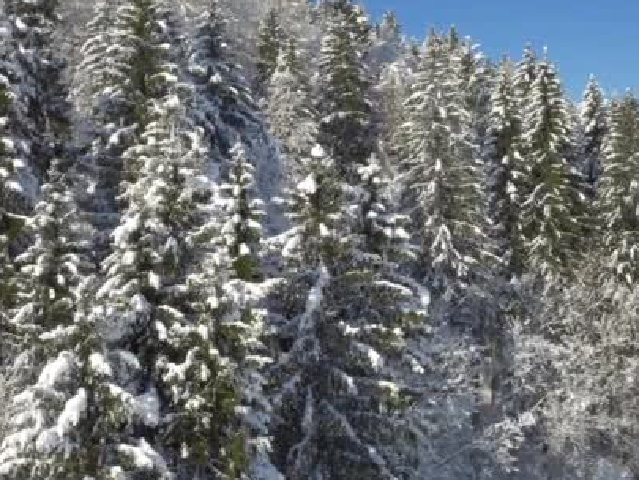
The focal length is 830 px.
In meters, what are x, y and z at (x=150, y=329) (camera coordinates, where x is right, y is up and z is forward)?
(-3.71, -1.96, 18.05)

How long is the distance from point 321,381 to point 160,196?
6886 millimetres

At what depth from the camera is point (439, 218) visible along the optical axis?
35.3 meters

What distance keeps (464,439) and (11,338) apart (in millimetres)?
17510

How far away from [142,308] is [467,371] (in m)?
18.9

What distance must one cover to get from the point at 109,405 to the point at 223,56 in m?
19.6

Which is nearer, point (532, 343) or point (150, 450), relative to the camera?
point (150, 450)

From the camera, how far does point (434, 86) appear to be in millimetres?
37065

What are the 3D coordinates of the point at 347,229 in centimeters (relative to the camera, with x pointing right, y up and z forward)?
(74, 27, 2186)

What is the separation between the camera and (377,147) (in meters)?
41.8

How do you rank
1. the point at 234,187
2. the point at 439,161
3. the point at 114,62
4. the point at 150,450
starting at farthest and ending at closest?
the point at 439,161 → the point at 114,62 → the point at 234,187 → the point at 150,450

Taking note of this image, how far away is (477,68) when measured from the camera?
2156 inches

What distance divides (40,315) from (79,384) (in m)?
1.99

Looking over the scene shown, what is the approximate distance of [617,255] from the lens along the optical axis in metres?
40.4

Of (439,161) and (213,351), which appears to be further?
(439,161)

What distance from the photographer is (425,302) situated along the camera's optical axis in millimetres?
23066

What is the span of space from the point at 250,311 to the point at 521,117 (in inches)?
1050

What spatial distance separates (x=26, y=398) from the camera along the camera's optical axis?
15.6 metres

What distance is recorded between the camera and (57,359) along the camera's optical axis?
1580 cm

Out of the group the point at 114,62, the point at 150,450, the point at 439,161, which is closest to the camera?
the point at 150,450

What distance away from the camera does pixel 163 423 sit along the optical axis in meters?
17.8

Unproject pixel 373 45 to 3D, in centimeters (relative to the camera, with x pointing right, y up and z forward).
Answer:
(450, 1644, 7034)

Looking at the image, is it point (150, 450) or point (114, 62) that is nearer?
point (150, 450)
